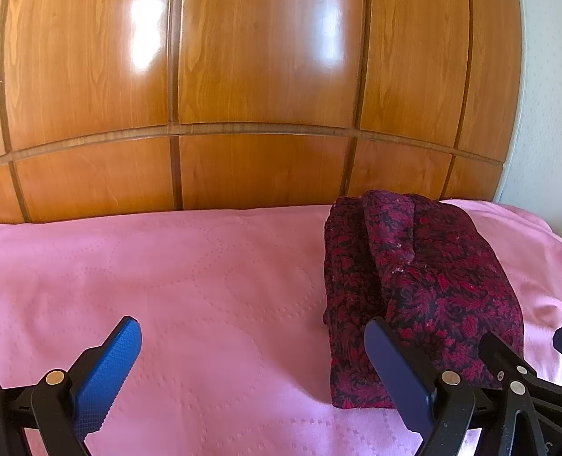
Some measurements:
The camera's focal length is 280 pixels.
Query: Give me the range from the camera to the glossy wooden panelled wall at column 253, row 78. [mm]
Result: It's 475 mm away.
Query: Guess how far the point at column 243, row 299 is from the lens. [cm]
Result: About 29.1 cm from the camera.
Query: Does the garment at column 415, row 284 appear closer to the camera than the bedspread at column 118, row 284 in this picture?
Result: Yes.
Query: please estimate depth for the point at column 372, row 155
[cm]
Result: Estimated at 62.9 cm.
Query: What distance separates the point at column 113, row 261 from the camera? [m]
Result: About 0.321 m from the camera.
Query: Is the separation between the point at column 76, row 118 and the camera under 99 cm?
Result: Yes.
